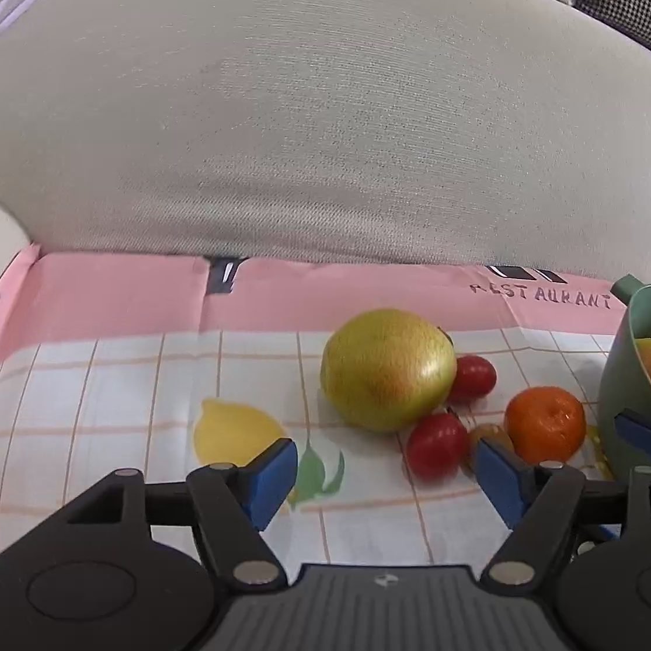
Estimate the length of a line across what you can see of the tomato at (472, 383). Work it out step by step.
Physical span ≈ 2.7 cm
Edge pixels: (468, 402), (480, 357)
Span in pixels = √((480 − 468)² + (402 − 357)²) = 47 px
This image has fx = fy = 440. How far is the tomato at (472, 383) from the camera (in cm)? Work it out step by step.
Distance from the camera = focal length × physical span / span in pixels = 440 × 2.7 / 47 = 25.3 cm
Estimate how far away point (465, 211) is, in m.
0.377
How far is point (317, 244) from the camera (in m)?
0.359
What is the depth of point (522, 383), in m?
0.277
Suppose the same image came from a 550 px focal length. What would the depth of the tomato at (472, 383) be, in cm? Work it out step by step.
Distance from the camera = focal length × physical span / span in pixels = 550 × 2.7 / 47 = 31.6 cm
